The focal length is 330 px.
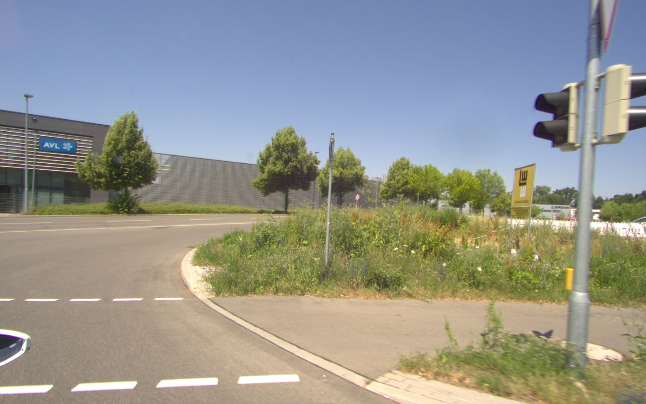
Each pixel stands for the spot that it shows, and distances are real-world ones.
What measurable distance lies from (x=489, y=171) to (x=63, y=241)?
75.4 m

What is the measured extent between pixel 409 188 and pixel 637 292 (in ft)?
167

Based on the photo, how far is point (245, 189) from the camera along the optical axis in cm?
5416

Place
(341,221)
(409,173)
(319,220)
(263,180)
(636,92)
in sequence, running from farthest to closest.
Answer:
(409,173), (263,180), (319,220), (341,221), (636,92)

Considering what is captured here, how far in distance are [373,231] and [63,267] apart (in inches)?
341

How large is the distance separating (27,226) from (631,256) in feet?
85.9

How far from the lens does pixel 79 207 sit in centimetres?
2963

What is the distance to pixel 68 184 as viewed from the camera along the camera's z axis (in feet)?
140

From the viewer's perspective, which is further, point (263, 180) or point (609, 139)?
point (263, 180)

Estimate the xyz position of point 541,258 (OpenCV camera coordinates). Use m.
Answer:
(5.39, 1.19, 8.14)

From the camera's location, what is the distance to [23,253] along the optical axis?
34.5 ft

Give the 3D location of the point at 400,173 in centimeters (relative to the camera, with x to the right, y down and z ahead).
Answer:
(1333, -576, 5677)

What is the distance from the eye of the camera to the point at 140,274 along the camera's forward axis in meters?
8.19

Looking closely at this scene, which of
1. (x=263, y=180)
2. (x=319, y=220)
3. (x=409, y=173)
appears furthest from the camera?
(x=409, y=173)

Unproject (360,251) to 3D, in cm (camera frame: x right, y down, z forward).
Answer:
(109, 123, 965)

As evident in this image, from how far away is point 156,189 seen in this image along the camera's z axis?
157 ft

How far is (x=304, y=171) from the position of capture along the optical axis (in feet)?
126

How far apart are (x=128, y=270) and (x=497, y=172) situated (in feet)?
251

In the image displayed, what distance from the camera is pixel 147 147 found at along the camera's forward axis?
2840 centimetres

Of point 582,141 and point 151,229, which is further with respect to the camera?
point 151,229

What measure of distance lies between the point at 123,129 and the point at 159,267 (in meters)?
23.4

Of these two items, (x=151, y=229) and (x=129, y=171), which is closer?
(x=151, y=229)

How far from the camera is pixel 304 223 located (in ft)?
41.5
